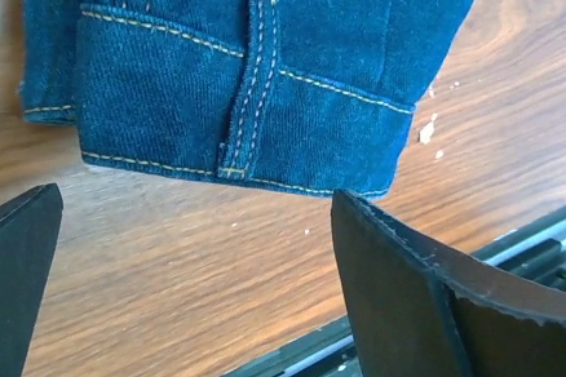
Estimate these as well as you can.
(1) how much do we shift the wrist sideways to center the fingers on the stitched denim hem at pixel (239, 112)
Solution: 0.5 inches to the right
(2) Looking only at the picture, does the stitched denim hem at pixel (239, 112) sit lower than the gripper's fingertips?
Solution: No
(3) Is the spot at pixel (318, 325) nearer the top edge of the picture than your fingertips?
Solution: No
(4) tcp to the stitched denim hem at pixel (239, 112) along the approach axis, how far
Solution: Approximately 0.8 inches
